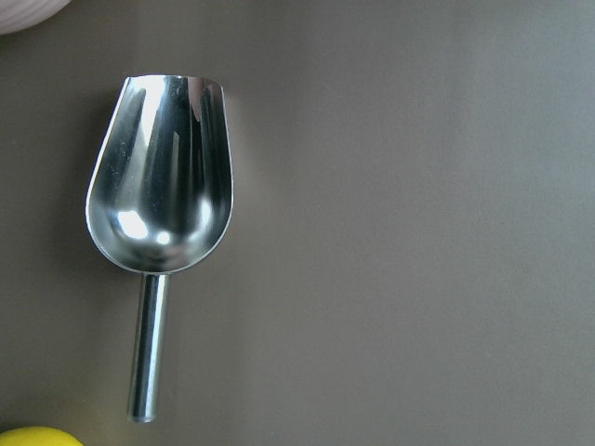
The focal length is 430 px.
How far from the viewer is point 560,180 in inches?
12.87

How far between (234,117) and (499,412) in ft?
1.003

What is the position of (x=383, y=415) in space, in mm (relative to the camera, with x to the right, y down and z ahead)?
(66, 151, 333)

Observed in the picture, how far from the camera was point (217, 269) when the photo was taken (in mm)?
329

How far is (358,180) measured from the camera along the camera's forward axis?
326 millimetres

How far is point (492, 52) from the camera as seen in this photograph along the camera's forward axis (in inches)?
12.72

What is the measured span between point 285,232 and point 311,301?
5.7cm

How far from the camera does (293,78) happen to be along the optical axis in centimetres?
32.4

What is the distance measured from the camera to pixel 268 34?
32.2 centimetres

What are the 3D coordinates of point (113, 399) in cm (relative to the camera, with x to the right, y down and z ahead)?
(-14.3, 13.8, 33.2)

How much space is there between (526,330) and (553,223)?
0.278ft

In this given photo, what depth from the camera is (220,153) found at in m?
0.300

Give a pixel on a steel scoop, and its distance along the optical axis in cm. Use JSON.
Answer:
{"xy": [163, 200], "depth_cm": 30.6}

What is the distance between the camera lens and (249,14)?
0.322 m

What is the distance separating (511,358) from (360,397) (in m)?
0.121
